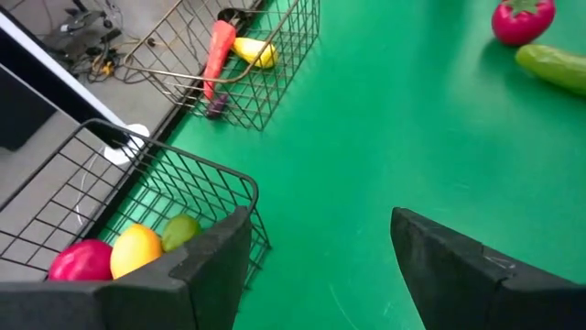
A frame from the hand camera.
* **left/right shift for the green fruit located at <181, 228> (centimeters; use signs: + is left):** 14.5
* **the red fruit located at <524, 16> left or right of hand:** right
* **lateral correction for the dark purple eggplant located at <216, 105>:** left
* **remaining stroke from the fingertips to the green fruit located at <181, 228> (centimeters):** 20.6
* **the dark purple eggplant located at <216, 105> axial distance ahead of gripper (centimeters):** 39.8
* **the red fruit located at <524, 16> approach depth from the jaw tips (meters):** 0.323
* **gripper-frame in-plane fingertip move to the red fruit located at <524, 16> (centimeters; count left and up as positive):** (-28.1, 10.8)
